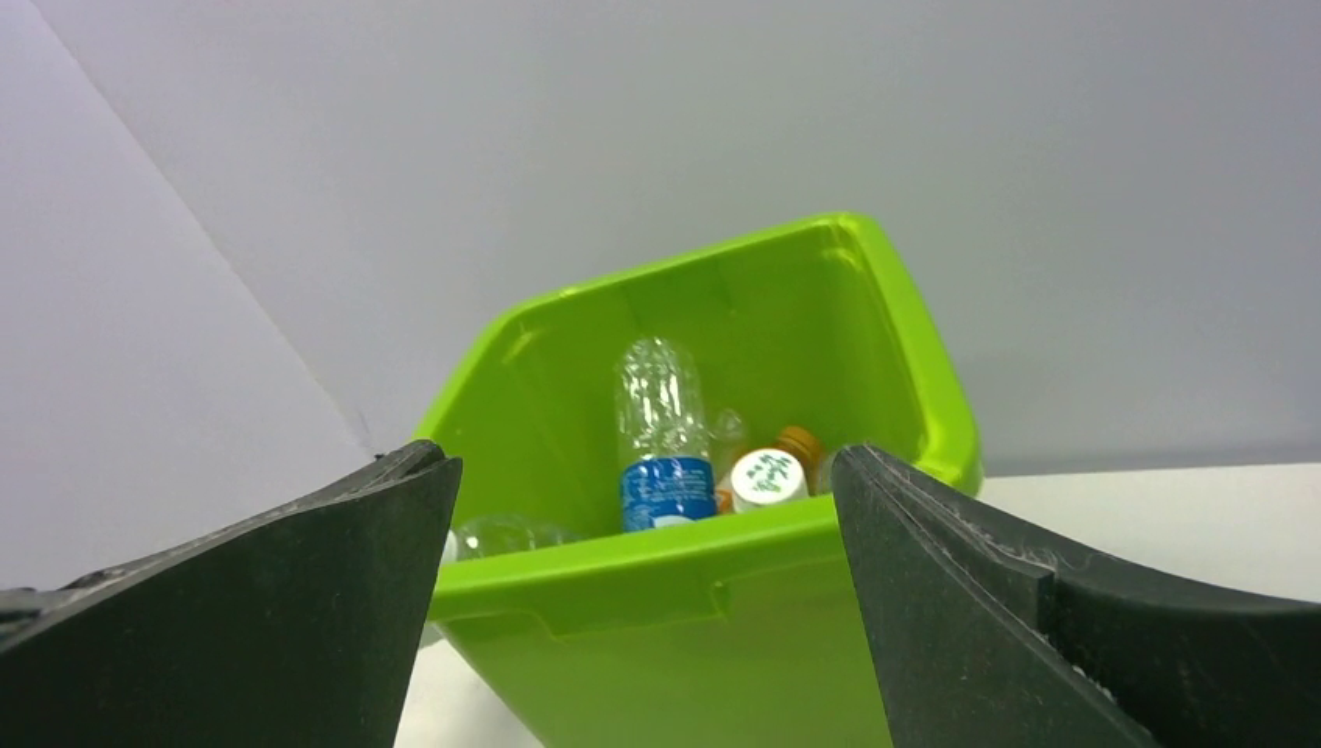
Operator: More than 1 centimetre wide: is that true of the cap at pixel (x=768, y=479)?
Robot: yes
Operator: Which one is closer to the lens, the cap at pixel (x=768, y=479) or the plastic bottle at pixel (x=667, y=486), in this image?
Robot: the cap
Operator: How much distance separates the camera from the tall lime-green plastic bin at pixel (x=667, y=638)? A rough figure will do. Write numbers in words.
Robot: thirty-one centimetres
